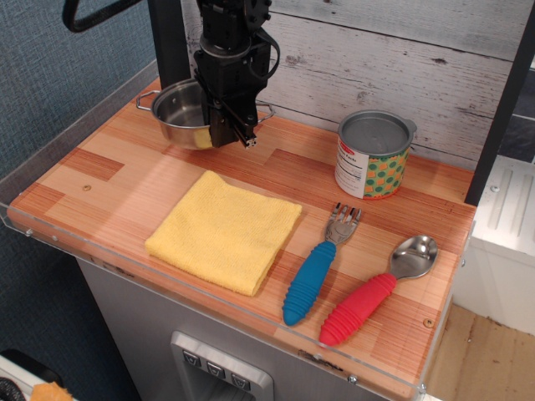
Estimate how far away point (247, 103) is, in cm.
42.2
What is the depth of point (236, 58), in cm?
39.1
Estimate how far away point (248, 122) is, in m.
0.409
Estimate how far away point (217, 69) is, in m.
0.405
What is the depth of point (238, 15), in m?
0.366
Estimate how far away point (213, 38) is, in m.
0.388
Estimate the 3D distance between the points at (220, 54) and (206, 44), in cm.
1.5
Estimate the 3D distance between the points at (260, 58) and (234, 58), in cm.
3.1
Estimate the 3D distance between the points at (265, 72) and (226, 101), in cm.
4.2
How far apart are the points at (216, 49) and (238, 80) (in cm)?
3.7
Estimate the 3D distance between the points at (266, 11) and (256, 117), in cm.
8.2
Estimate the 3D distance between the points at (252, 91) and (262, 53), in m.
0.035
